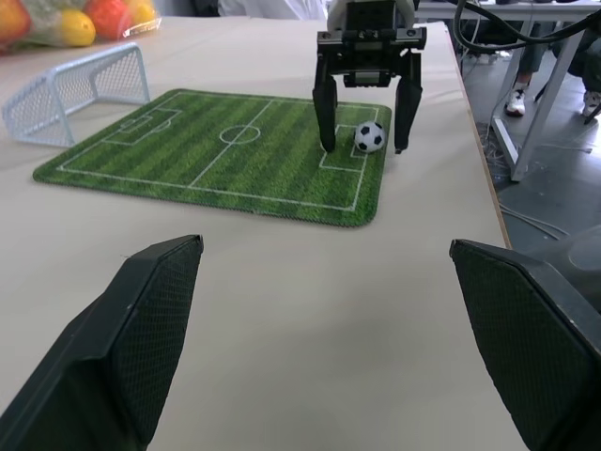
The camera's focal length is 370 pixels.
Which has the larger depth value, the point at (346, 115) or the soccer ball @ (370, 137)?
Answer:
The point at (346, 115).
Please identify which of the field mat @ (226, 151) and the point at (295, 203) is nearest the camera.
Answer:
The point at (295, 203).
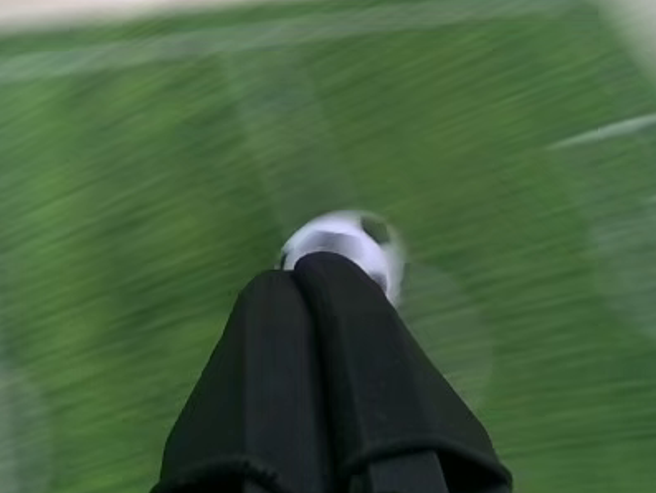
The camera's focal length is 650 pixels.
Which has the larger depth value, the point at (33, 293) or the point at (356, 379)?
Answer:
The point at (33, 293).
